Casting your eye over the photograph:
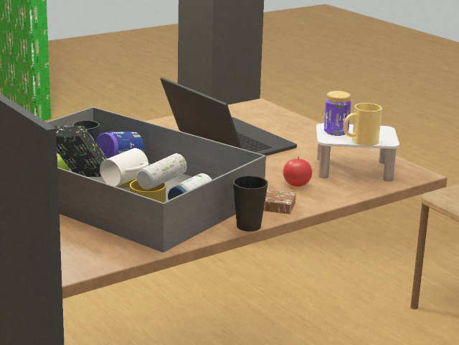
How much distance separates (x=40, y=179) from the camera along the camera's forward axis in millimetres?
1997

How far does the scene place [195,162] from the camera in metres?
2.641

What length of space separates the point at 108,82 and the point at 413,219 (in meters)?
2.608

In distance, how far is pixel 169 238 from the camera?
7.369 ft

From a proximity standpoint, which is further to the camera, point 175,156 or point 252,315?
point 252,315

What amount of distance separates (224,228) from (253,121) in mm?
811

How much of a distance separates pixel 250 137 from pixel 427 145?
2.717 metres

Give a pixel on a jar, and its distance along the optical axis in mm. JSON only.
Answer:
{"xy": [119, 142], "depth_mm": 2608}

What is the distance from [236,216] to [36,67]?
134.34 inches

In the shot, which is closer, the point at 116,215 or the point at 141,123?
the point at 116,215

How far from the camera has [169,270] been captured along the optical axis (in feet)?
13.072

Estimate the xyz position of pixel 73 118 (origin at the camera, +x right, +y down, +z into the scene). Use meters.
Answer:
(-0.435, -0.149, 2.765)

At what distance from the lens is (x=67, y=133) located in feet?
8.098

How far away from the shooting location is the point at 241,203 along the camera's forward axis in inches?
91.72

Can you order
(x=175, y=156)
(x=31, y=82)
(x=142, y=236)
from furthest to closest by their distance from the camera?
(x=31, y=82) > (x=175, y=156) > (x=142, y=236)

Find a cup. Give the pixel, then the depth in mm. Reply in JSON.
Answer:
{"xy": [249, 201], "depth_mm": 2320}

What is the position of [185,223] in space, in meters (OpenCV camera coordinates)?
(-0.102, 0.116, 2.282)

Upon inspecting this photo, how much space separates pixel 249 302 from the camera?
3.757m

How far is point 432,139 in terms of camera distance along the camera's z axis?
5.557 m
